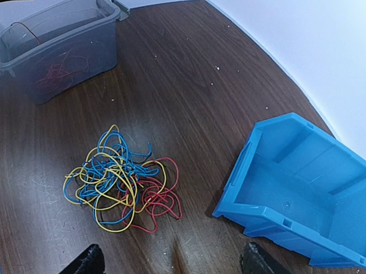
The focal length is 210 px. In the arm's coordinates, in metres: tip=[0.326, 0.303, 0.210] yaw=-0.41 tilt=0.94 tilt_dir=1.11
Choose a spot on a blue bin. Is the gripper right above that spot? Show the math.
Blue bin: pixel (297, 183)
Where the gripper would land: (163, 256)
Offset right in the image ≈ 0.231 m
Offset up in the image ≈ 0.098 m
Image right, in the arm's axes = (cos(yaw), sin(yaw)) = (cos(-0.41), sin(-0.41)) = (0.917, -0.399)
Image up, in the arm's axes = (-sin(yaw), cos(yaw)) = (0.399, 0.917)
Move = offset right × image right + offset up × image up = 0.231 × (0.917, -0.399) + 0.098 × (0.399, 0.917) = (0.251, -0.002) m
Target = tip + move = (0.326, 0.303) + (0.251, -0.002) = (0.577, 0.301) m
Length of the move = √(0.251² + (-0.002)²) = 0.251 m
Lined up (within 0.02 m)? 0.251 ≥ 0.02, so no
